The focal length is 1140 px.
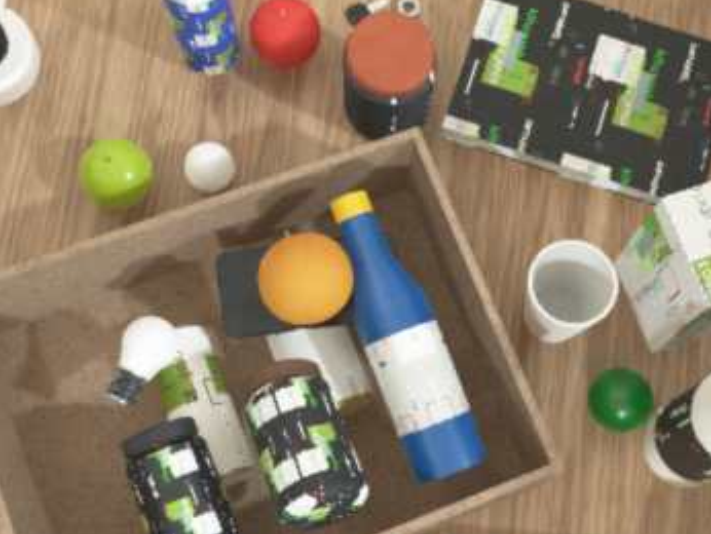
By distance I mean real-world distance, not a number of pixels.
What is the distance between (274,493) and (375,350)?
134mm

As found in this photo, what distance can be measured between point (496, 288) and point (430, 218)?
9.4 centimetres

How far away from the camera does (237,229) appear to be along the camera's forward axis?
3.214 ft

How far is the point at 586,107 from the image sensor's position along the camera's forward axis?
1045 mm

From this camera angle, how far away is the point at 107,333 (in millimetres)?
1003

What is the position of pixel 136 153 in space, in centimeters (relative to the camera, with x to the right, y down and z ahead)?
(-18.6, -9.7, 100.5)

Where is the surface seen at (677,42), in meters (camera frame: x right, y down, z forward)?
(0.302, -0.212, 1.065)

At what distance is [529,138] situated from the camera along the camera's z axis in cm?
103.6

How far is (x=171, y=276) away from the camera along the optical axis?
1019 millimetres

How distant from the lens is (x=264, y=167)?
1052 millimetres

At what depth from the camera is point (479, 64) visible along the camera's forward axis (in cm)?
105.7

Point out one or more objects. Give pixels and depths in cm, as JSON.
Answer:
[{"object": "jar", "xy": [389, 74], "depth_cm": 96.0}, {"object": "cup", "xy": [568, 290], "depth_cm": 100.6}, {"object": "can", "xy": [204, 403], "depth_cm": 93.3}]

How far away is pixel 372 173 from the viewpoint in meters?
0.974
